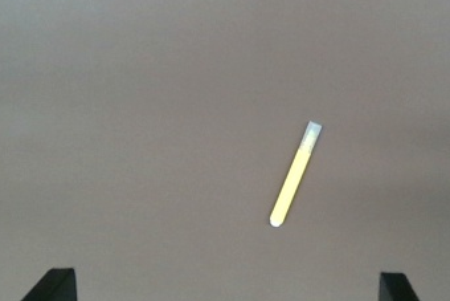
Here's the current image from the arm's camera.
Q: The distance from the gripper fingertips to the yellow pen is what? In cm, please.
A: 44.7 cm
